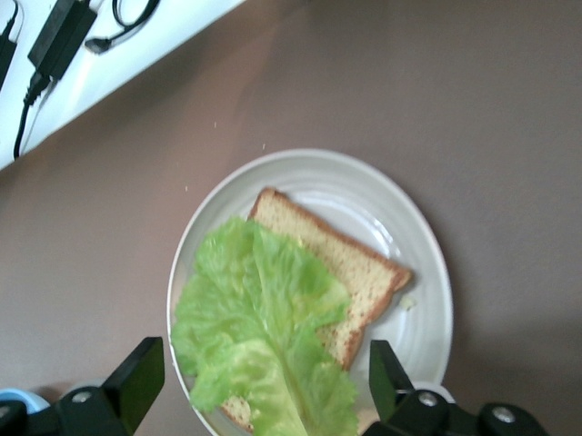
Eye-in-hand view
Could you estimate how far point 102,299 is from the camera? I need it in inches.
approximately 14.0 inches

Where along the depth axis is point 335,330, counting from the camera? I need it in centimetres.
approximately 21.2 centimetres

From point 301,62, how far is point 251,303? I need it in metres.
approximately 0.198 metres

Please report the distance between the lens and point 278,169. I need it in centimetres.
approximately 25.3 centimetres

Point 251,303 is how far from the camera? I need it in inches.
approximately 8.9 inches

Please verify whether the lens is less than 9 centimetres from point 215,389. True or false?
false

